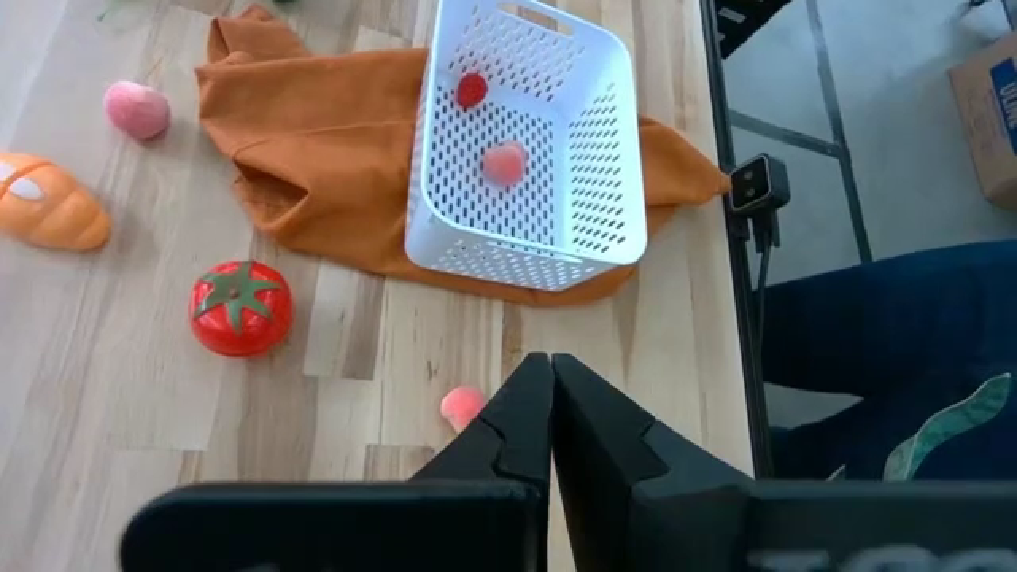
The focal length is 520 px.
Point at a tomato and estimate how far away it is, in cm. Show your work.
Position in the image: (242, 299)
Edge pixels: (240, 261), (240, 356)
Apparent size = 356 - 261 = 95 px
Physical size ≈ 5.3 cm
Depth = focal length · physical size / apparent size = 520 · 5.3 / 95 = 29.0 cm
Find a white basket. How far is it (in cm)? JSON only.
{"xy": [514, 243], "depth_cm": 29.1}
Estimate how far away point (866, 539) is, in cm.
3.6
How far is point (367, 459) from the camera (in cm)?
32.2
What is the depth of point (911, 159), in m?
2.36
